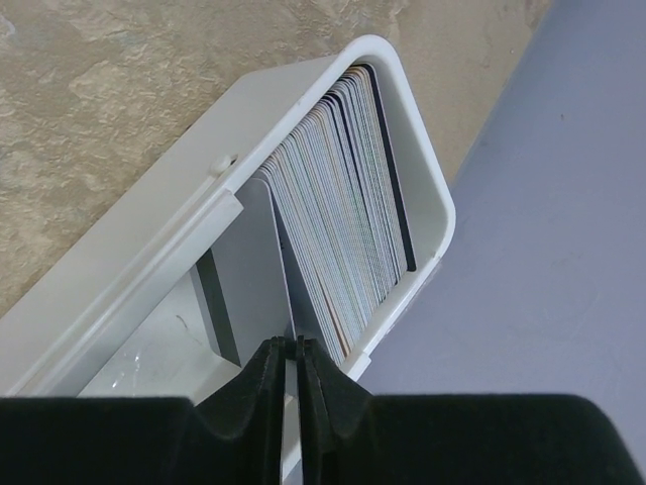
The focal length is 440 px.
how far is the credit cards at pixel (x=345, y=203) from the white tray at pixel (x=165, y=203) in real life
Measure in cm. 5.7
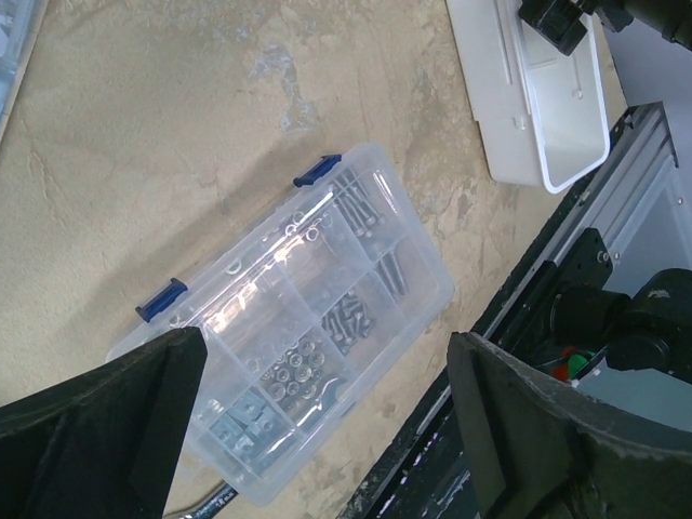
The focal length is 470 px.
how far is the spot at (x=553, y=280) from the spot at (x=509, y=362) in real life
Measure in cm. 40.6
